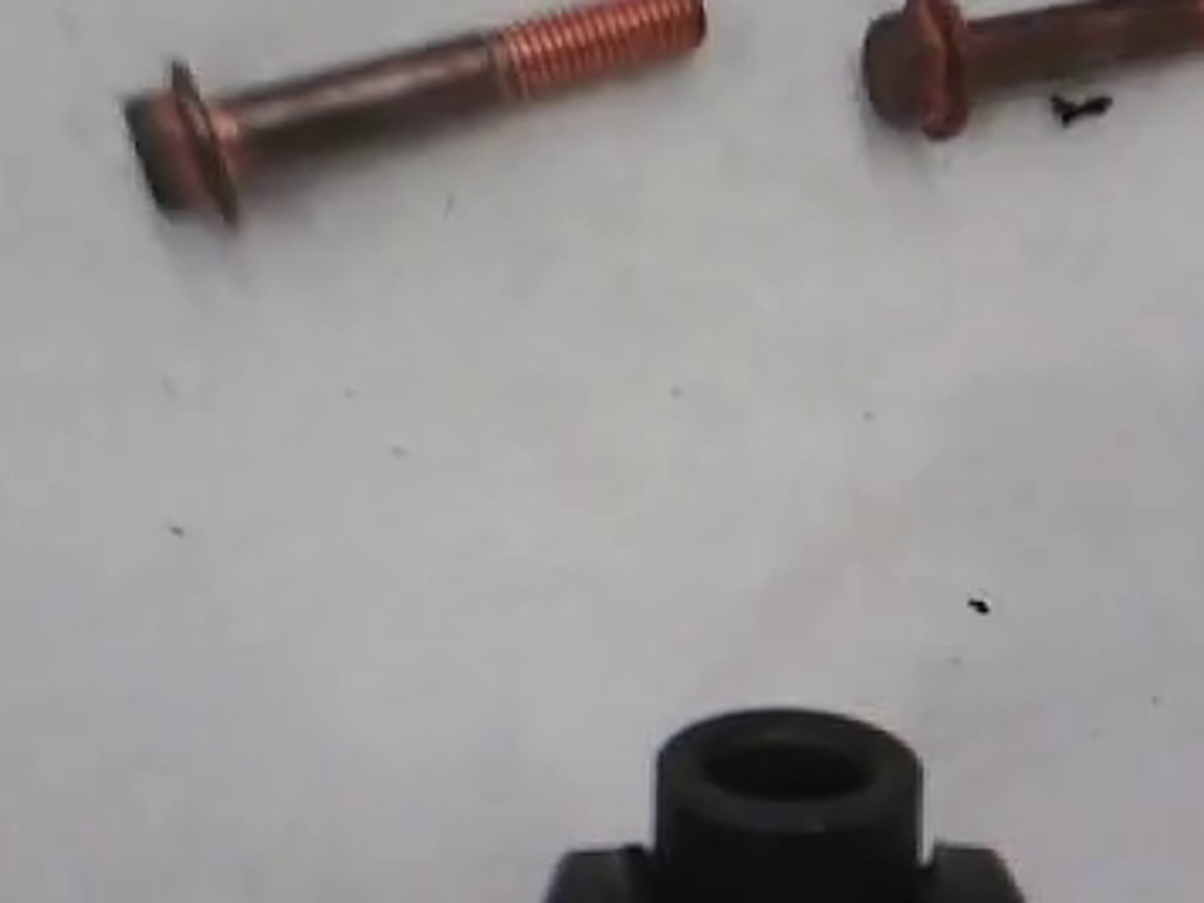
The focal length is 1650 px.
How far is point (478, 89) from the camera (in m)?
0.221
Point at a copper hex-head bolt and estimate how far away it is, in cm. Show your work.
Location: (204, 147)
Edges: (139, 153), (636, 70)
Span in pixels = √((636 - 139)² + (153 - 70)²) = 504 px
Real span ≈ 6.7 cm
Depth = focal length · real span / span in pixels = 1650 · 6.7 / 504 = 21.9 cm
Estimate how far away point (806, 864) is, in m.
0.100
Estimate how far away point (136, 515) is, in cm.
23.0
